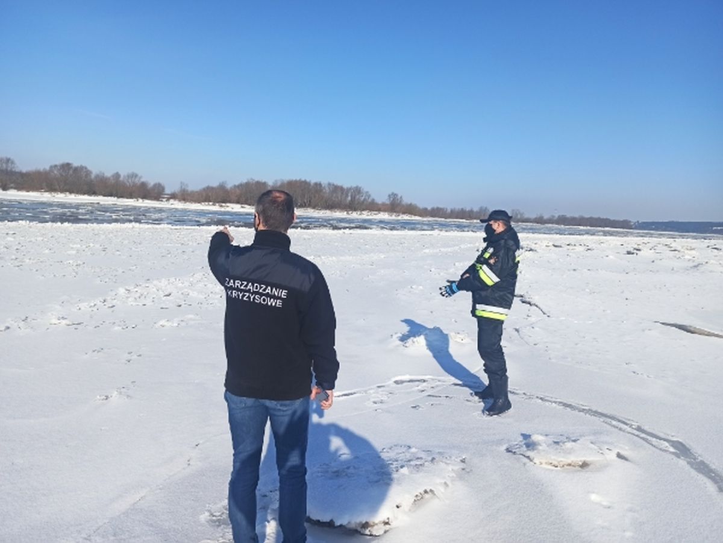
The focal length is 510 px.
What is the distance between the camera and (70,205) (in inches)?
1773

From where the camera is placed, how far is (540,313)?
30.9 ft

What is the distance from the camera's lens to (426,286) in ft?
38.1

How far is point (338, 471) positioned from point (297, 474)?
38.2 inches

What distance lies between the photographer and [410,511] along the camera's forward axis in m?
3.04

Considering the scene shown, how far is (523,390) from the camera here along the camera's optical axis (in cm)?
555

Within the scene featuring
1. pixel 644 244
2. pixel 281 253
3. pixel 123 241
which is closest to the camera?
pixel 281 253

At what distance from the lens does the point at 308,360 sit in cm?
259

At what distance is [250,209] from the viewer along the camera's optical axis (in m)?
67.8

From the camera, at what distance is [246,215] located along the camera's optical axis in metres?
49.1

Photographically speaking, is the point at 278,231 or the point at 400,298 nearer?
the point at 278,231

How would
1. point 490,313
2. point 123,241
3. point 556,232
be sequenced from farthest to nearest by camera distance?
1. point 556,232
2. point 123,241
3. point 490,313

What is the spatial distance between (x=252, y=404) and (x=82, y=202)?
57.7m

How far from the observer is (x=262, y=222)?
2529mm

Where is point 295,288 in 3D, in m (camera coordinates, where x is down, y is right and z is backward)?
(0.08, -0.32, -2.42)

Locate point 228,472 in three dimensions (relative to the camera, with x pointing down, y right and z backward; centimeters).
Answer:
(141, -93, -355)

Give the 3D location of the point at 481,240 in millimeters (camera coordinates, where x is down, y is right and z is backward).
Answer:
(-1741, 6776, -28703)

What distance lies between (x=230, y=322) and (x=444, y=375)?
3.98m

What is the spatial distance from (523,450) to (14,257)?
1273 cm

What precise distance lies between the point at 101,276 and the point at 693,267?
1658cm

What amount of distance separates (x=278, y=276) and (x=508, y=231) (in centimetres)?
293

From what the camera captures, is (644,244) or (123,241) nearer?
(123,241)

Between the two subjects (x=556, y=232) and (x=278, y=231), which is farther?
(x=556, y=232)
